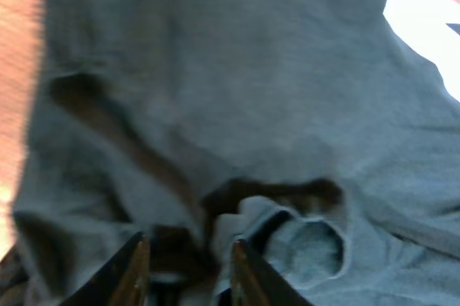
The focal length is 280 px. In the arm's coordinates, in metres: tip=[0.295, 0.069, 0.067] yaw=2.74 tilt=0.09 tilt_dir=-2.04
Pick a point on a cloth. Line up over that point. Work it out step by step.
Cloth: pixel (269, 88)
Where the gripper would land: (189, 170)
Error right in the picture ≈ 0.040 m
Error up in the picture ≈ 0.043 m
Picture right, in the arm's axes = (cos(yaw), sin(yaw)) = (cos(2.74), sin(2.74)) = (-0.920, 0.391)
Picture up, in the arm's axes = (-sin(yaw), cos(yaw)) = (-0.391, -0.920)
Move = error right · picture right + error up · picture up = 0.040 · (-0.920, 0.391) + 0.043 · (-0.391, -0.920) = (-0.054, -0.024) m
New position = tip + move = (0.295, 0.069) + (-0.054, -0.024) = (0.241, 0.045) m
Length of the move = √((-0.054)² + (-0.024)²) = 0.059 m
Lined up before the move (within 0.02 m)? 0.059 ≥ 0.02, so no
